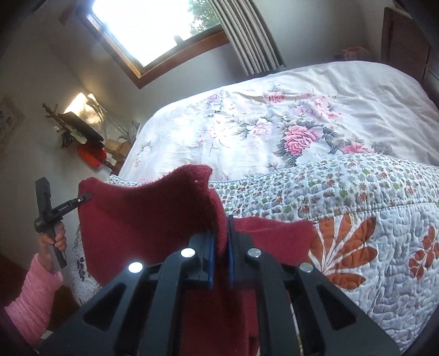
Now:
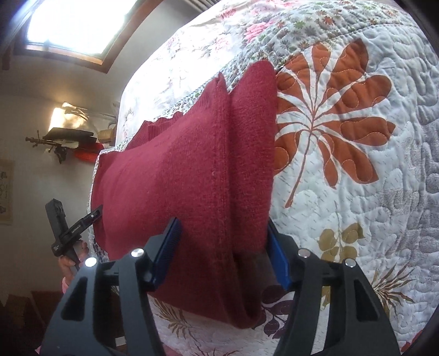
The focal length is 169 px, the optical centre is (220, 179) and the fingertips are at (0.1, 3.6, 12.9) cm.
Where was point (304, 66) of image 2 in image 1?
[332, 235]
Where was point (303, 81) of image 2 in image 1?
[326, 249]
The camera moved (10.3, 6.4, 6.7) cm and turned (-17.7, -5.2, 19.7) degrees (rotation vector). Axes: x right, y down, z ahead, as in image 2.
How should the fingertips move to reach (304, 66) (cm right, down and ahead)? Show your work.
Match in image 1: (332, 235)
Lens distortion: too large to triangulate
Estimated depth ≈ 11.2 cm
Right of the camera ≈ 7.6 cm
Down from the camera ≈ -10.3 cm
From the fingertips = (right, down, depth) − fingertips = (7.6, -10.3, 11.2) − (0.1, 3.6, 12.9) = (7.5, -13.9, -1.7) cm
Between the fingers? no
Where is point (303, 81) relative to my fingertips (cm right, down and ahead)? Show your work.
Match in image 1: (326, 249)
Lens distortion: too large to triangulate
Estimated depth ≈ 11.1 cm
Right of the camera ≈ 7.0 cm
Down from the camera ≈ -8.3 cm
From the fingertips = (right, down, depth) − fingertips = (7.0, -8.3, 11.1) − (0.1, 3.6, 12.9) = (6.9, -11.9, -1.8) cm
Between the fingers? no
